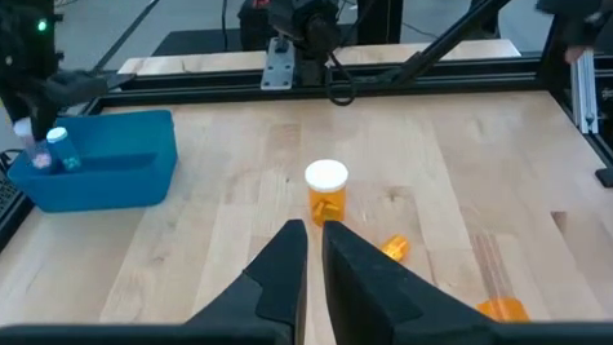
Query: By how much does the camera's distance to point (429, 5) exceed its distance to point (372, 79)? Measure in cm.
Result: It's 189 cm farther away.
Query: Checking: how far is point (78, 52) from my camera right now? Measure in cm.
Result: Somewhere near 282 cm.
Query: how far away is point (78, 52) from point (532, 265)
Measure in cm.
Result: Looks like 316 cm.
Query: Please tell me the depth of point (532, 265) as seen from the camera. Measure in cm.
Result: That's 42 cm.
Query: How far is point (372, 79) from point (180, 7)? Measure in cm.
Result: I get 312 cm.
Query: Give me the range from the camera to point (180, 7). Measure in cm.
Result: Approximately 331 cm.
